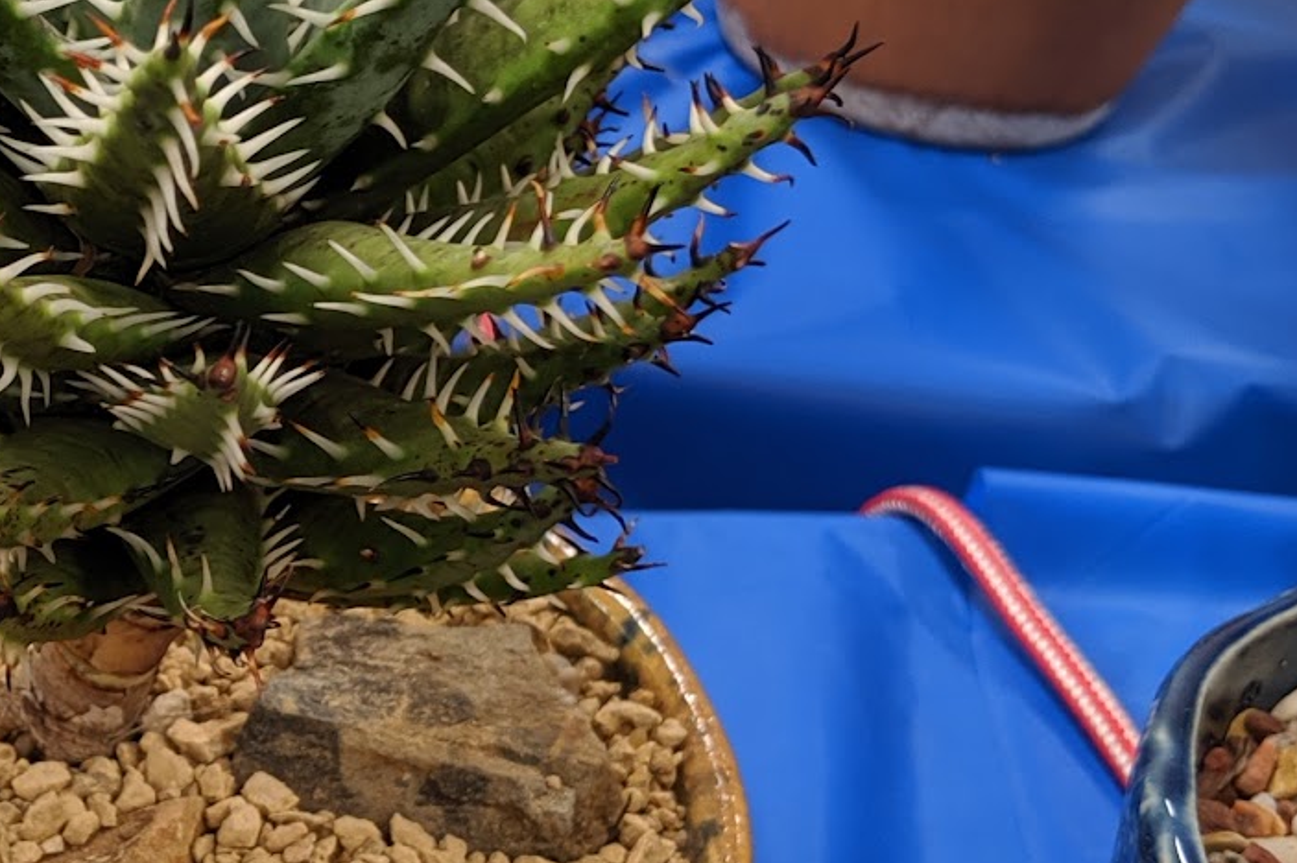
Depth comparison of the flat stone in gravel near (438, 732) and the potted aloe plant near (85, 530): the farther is the flat stone in gravel.
